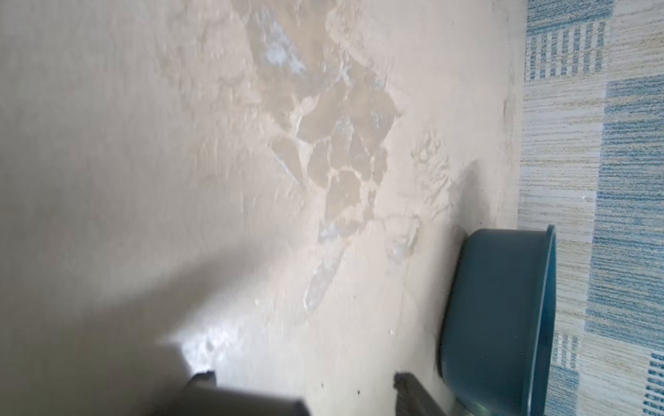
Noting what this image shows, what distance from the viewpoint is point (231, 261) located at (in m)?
0.10

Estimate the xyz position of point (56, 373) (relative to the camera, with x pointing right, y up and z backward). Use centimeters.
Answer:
(-6.2, -3.5, -6.7)

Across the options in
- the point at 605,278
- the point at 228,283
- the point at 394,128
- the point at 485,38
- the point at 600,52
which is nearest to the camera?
the point at 228,283

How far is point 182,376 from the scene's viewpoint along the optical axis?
9.2 centimetres

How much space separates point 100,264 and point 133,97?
0.04m

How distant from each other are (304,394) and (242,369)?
1.64 inches

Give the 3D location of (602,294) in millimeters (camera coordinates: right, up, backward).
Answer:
(457, -137, -595)

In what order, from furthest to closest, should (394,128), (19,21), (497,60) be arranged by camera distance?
(497,60) → (394,128) → (19,21)

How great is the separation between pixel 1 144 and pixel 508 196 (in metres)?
0.54

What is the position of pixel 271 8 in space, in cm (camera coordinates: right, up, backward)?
(-2.1, 6.4, -10.9)

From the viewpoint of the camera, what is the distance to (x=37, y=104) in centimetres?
6.1

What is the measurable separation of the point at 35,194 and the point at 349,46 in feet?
0.42

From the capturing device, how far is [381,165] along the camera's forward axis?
18.1cm

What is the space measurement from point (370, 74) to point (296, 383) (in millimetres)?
138

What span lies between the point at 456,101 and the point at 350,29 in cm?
15.6

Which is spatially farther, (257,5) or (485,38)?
(485,38)

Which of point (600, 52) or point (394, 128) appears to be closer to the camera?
point (394, 128)

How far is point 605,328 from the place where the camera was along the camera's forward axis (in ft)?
1.99

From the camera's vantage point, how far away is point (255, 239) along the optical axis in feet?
0.36

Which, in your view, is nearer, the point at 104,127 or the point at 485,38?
the point at 104,127

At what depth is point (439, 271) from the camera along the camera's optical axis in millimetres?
272

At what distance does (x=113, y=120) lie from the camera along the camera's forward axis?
7.3 centimetres

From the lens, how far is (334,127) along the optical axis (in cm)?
14.3
